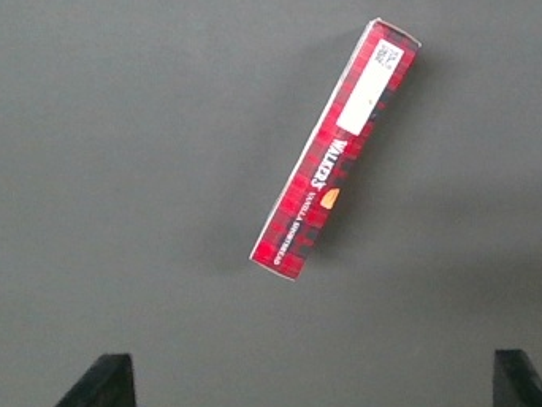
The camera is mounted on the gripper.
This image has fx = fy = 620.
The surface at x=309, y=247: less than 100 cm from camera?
Yes.
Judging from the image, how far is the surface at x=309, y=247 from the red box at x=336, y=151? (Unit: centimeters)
Estimated: 9.4 cm.
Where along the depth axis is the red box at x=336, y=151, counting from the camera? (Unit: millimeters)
478 mm.
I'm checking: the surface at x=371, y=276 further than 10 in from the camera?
Yes.
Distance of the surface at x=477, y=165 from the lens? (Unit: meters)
It's 0.547 m away.
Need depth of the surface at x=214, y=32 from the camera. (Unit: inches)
Roughly 21.7 in.
